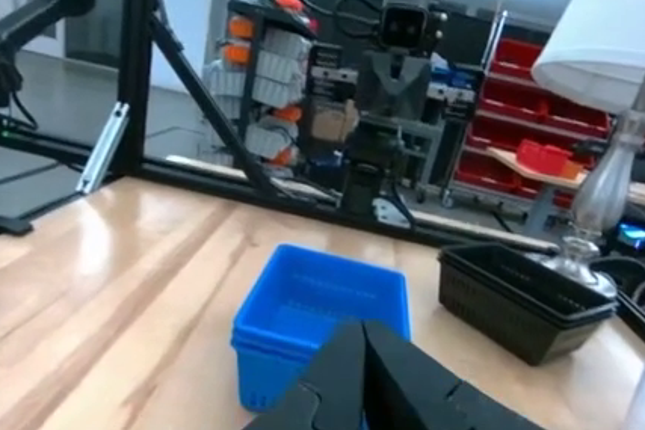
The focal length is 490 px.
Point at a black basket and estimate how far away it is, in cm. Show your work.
Location: (526, 305)
Endpoints: (441, 267), (585, 339)
Apparent size = √((585 - 441)² + (339 - 267)²) = 161 px
Real size ≈ 15.3 cm
Distance from the camera = focal length × real size / apparent size = 490 × 15.3 / 161 = 46.6 cm
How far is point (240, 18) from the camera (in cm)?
254.2
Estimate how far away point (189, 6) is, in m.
4.385
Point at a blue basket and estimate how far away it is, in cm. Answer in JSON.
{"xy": [317, 288], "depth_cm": 43.5}
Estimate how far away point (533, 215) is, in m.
2.809
